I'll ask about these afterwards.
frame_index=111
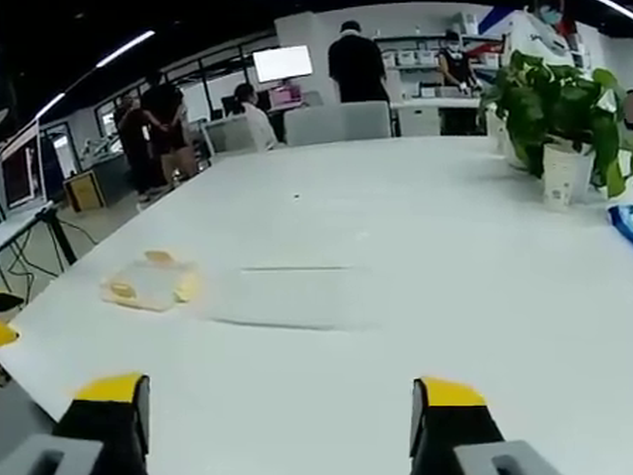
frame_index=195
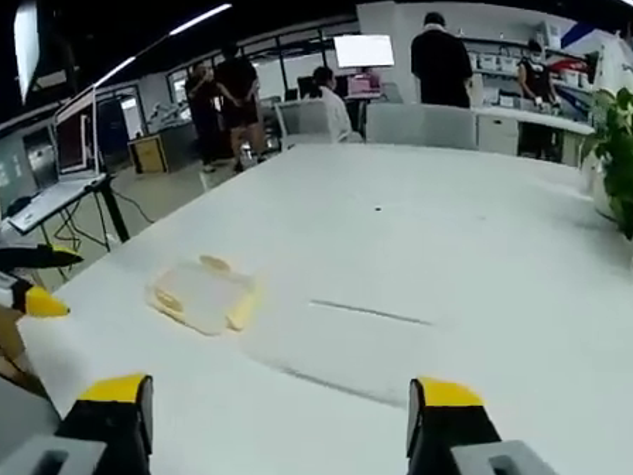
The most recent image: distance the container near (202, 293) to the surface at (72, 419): 0.36 m
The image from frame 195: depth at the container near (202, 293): 0.40 m
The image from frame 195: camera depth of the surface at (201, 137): 4.04 m
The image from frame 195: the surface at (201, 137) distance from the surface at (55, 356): 4.33 m
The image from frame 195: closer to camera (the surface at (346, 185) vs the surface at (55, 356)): the surface at (55, 356)
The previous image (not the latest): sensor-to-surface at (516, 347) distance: 0.23 m
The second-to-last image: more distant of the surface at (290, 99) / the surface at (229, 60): the surface at (229, 60)
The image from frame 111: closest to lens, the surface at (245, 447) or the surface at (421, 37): the surface at (245, 447)
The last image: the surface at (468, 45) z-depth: 3.46 m
